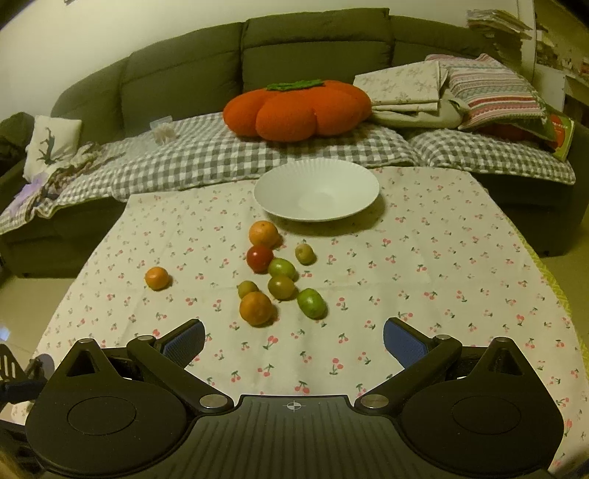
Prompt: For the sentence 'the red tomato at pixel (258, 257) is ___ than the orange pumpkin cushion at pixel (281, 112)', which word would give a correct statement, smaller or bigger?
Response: Smaller

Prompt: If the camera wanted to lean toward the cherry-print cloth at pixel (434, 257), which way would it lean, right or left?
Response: Right

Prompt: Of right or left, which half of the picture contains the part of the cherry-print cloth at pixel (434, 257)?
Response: Right

